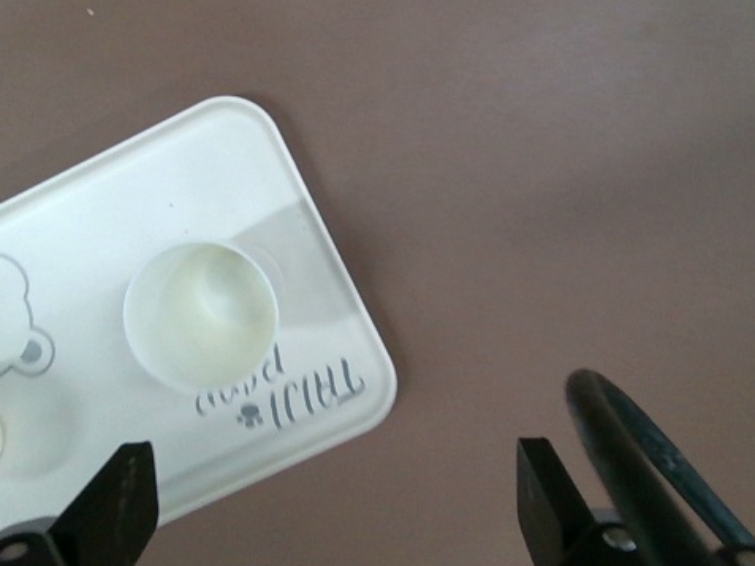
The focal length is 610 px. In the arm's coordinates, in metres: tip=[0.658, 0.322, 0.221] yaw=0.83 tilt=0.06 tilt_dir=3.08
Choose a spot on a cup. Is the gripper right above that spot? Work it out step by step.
Cup: at (201, 302)
Going straight down, the gripper lands at: (367, 296)
Offset right in the picture ≈ -0.103 m
Offset up in the picture ≈ -0.002 m
Picture right, in the arm's axes = (cos(yaw), sin(yaw)) = (cos(0.83), sin(0.83)) = (0.675, 0.738)
Picture up, in the arm's axes = (-sin(yaw), cos(yaw)) = (-0.738, 0.675)
Move = offset right × picture right + offset up × picture up = -0.103 × (0.675, 0.738) + (-0.002) × (-0.738, 0.675) = (-0.068, -0.077) m
New position = tip + move = (0.658, 0.322) + (-0.068, -0.077) = (0.590, 0.245) m
Distance to move = √((-0.068)² + (-0.077)²) = 0.103 m
Lined up (within 0.02 m)? 0.103 ≥ 0.02, so no
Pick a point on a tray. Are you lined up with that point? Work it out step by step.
Tray: at (11, 294)
Going straight down, the gripper lands at: (367, 296)
Offset right in the picture ≈ -0.224 m
Offset up in the picture ≈ 0.004 m
Picture right, in the arm's axes = (cos(yaw), sin(yaw)) = (cos(0.83), sin(0.83)) = (0.675, 0.738)
Picture up, in the arm's axes = (-sin(yaw), cos(yaw)) = (-0.738, 0.675)
Move = offset right × picture right + offset up × picture up = -0.224 × (0.675, 0.738) + 0.004 × (-0.738, 0.675) = (-0.154, -0.163) m
New position = tip + move = (0.658, 0.322) + (-0.154, -0.163) = (0.504, 0.159) m
Distance to move = √((-0.154)² + (-0.163)²) = 0.224 m
Lined up (within 0.02 m)? 0.224 ≥ 0.02, so no
